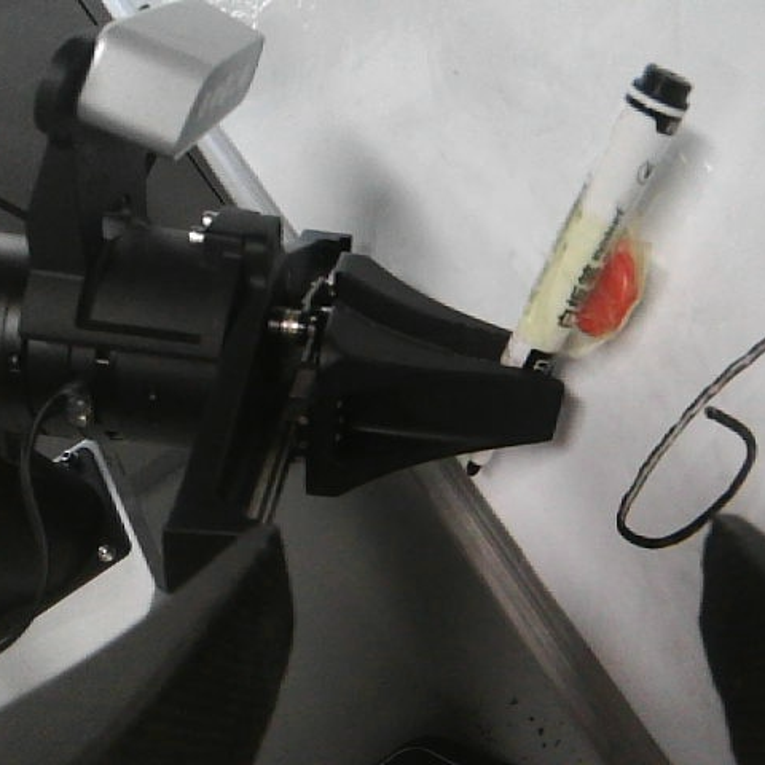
<question>to point at the marker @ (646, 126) how must the gripper move in left right and up down
Measure in inches.</question>
<answer>1.5 inches right / 2.3 inches up</answer>
<question>The marker: how far in front of the fingers, along the direction the hand points in inches?</question>
<answer>around 4.0 inches</answer>
